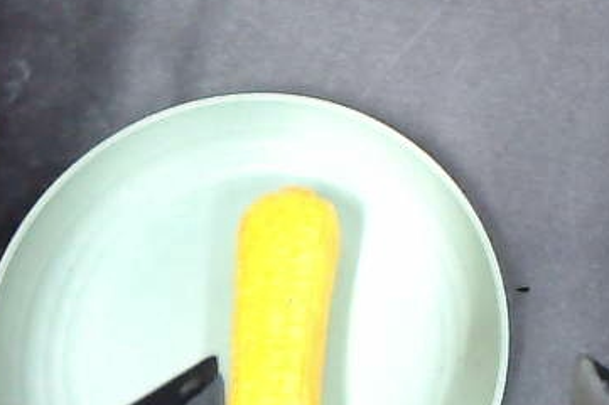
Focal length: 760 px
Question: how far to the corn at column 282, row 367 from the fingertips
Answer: The fingertips are 14.6 centimeters from the corn at column 282, row 367.

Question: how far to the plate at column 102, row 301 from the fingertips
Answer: The fingertips are 21.8 centimeters from the plate at column 102, row 301.

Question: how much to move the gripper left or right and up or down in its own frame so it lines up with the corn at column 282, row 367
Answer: The alignment correction needed for the corn at column 282, row 367 in the gripper's own frame is 4.2 centimeters left and 7.2 centimeters down.

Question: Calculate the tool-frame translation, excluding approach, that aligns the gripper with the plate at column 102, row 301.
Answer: The sideways and vertical offset from the gripper's axis to the plate at column 102, row 301 is 12.2 centimeters left and 6.9 centimeters down.

